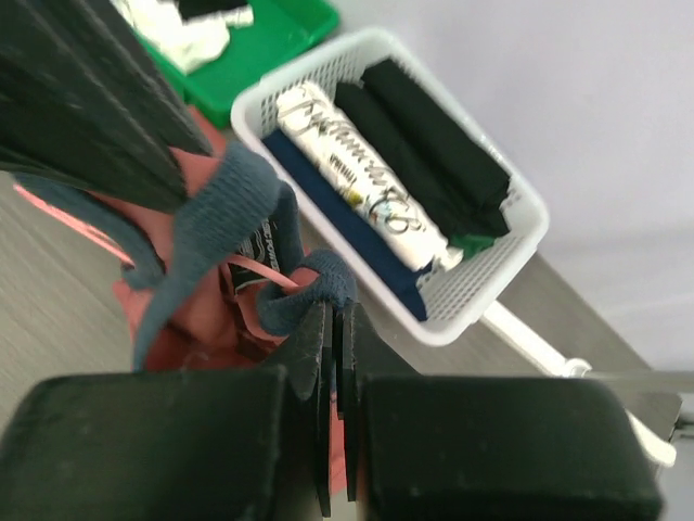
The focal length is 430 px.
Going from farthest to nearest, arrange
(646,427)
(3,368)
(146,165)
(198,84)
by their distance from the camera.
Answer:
(646,427), (198,84), (3,368), (146,165)

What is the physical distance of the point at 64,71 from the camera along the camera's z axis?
65mm

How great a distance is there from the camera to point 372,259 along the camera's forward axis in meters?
0.485

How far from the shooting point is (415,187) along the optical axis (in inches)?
19.41

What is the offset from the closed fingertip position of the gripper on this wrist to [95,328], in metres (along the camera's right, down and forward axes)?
(-0.259, 0.053, 0.288)

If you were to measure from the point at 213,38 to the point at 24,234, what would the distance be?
0.336 meters

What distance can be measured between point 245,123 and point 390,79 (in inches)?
7.68

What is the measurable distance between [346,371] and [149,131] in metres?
0.061

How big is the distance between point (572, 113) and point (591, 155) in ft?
0.189

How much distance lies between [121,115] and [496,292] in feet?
1.505

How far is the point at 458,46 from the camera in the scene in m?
0.514

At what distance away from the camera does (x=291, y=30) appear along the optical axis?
62.5cm

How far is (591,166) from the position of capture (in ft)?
1.660

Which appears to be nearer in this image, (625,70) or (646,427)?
(625,70)

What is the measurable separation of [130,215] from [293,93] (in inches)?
16.03

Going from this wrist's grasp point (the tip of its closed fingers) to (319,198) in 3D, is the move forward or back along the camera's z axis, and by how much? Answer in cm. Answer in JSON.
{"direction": "forward", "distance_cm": 34.0}

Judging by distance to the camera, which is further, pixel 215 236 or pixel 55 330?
pixel 55 330

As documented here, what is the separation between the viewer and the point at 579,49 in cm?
43.1

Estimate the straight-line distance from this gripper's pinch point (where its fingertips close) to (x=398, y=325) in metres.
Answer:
0.407

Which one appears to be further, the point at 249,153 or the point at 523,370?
the point at 523,370

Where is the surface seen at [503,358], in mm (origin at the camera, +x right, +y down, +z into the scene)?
(213, 135, 581)

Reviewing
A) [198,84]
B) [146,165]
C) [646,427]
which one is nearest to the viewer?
[146,165]

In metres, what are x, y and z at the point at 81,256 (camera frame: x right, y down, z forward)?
(-0.286, -0.004, 0.452)

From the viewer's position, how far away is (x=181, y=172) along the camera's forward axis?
0.300 feet

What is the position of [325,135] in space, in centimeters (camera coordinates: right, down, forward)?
(-2.6, -14.0, 47.5)

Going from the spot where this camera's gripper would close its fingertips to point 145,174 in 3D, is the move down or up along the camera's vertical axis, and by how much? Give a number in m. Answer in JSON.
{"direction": "up", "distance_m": 0.035}

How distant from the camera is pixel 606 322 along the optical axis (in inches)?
25.86
